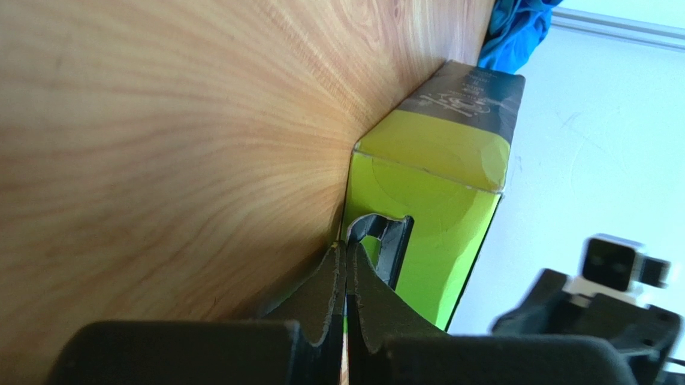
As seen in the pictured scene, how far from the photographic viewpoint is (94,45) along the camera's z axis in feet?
0.136

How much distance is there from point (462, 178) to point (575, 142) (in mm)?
799

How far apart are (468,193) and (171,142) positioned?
0.303 ft

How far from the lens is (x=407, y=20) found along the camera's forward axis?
0.152 metres

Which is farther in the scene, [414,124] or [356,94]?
[414,124]

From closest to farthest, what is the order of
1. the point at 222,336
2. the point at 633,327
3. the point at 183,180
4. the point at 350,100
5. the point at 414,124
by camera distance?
the point at 222,336, the point at 183,180, the point at 350,100, the point at 414,124, the point at 633,327

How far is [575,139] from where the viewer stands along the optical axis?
784mm

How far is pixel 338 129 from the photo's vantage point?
0.118m

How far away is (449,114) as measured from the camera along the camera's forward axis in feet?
0.548

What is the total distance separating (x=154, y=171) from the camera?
0.055 meters

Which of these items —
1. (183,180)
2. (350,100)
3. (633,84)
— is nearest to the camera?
(183,180)

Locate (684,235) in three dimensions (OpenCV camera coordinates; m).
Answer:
(0.652, 0.081, 0.724)

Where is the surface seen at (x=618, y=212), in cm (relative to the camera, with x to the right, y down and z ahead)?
(54.6, 3.9, 75.3)

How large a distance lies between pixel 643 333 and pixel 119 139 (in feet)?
1.137

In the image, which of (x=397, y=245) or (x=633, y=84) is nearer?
(x=397, y=245)

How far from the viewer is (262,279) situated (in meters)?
0.099

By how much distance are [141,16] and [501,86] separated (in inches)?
8.46

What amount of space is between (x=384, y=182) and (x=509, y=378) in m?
0.104

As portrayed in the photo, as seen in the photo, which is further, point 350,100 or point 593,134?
point 593,134

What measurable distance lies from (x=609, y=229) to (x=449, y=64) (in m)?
0.692

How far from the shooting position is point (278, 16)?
7.1 cm

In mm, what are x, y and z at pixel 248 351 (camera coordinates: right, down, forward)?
(-8, 13, 32)

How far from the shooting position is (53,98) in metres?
0.039
